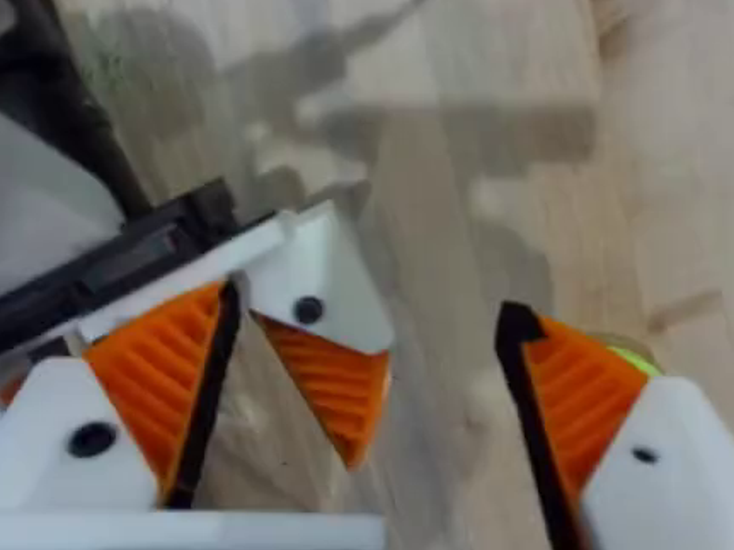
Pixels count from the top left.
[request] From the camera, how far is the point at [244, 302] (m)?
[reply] 0.208 m.
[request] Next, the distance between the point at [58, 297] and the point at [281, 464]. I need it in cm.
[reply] 25.5 cm.
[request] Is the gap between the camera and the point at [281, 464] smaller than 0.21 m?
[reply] No.
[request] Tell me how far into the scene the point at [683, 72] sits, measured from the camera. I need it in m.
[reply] 0.347 m.
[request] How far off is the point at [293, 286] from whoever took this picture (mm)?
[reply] 207 mm.
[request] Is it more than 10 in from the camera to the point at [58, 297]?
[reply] No.
